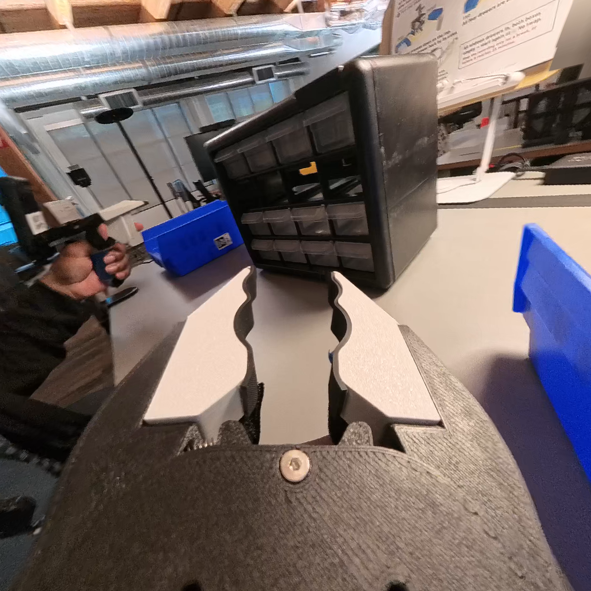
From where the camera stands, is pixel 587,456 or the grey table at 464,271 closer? pixel 587,456
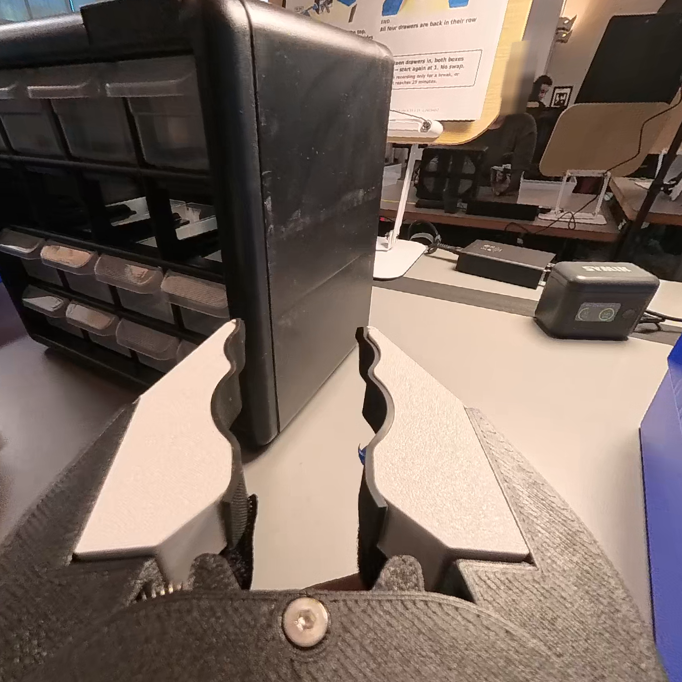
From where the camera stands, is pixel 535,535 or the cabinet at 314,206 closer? pixel 535,535
